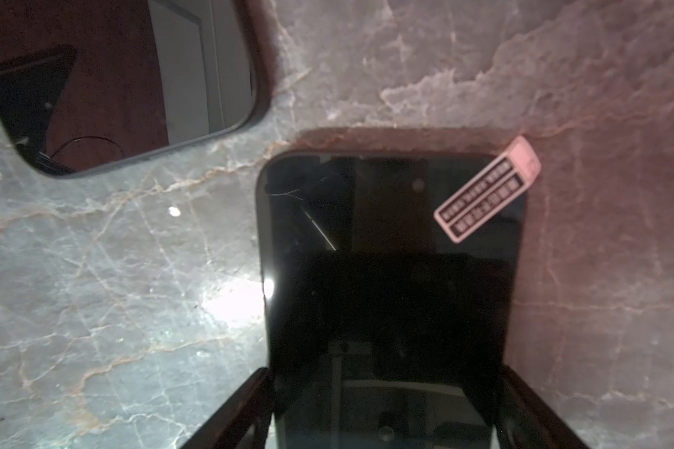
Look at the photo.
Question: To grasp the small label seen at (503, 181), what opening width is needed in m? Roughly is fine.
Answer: 0.01 m, roughly.

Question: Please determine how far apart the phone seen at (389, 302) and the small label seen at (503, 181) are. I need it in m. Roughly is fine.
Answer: Around 0.04 m, point to point.

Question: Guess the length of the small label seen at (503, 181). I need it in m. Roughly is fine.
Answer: Maybe 0.03 m.

